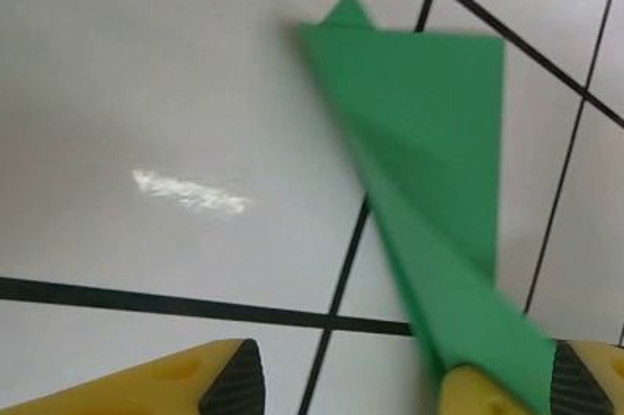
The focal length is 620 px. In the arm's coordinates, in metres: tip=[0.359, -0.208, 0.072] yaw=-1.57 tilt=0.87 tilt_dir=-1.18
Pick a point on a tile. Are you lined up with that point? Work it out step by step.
Tile: pixel (162, 154)
Going straight down, the gripper lands at: (197, 267)
Offset right in the image ≈ -0.007 m
Offset up in the image ≈ 0.026 m
Image right, in the arm's axes = (cos(yaw), sin(yaw)) = (cos(-1.57), sin(-1.57)) = (0.001, -1.000)
Image up, in the arm's axes = (-sin(yaw), cos(yaw)) = (1.000, 0.001)
Move = offset right · image right + offset up · image up = -0.007 · (0.001, -1.000) + 0.026 · (1.000, 0.001) = (0.026, 0.007) m
New position = tip + move = (0.359, -0.208) + (0.026, 0.007) = (0.385, -0.201) m
Length of the move = √(0.026² + 0.007²) = 0.027 m
Lined up (within 0.02 m)? 0.027 ≥ 0.02, so no
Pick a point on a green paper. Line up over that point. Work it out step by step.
Green paper: pixel (417, 99)
Going straight down, the gripper lands at: (197, 267)
Offset right in the image ≈ 0.069 m
Offset up in the image ≈ 0.032 m
Image right, in the arm's axes = (cos(yaw), sin(yaw)) = (cos(-1.57), sin(-1.57)) = (0.001, -1.000)
Image up, in the arm's axes = (-sin(yaw), cos(yaw)) = (1.000, 0.001)
Move = offset right · image right + offset up · image up = 0.069 · (0.001, -1.000) + 0.032 · (1.000, 0.001) = (0.032, -0.069) m
New position = tip + move = (0.359, -0.208) + (0.032, -0.069) = (0.391, -0.277) m
Length of the move = √(0.032² + (-0.069)²) = 0.076 m
Lined up before the move (within 0.02 m)? 0.076 ≥ 0.02, so no
